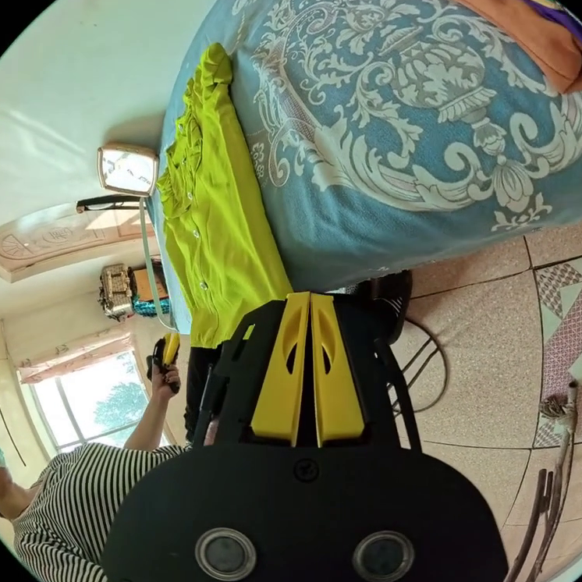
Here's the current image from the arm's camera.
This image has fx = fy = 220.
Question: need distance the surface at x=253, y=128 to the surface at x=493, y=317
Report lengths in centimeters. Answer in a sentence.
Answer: The surface at x=253, y=128 and the surface at x=493, y=317 are 62.1 cm apart.

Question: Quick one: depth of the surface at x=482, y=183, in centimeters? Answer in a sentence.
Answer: Measured from the camera, the surface at x=482, y=183 is 8.0 cm away.

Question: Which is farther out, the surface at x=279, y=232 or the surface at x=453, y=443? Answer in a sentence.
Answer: Of the surface at x=279, y=232 and the surface at x=453, y=443, the one farther from the camera is the surface at x=453, y=443.

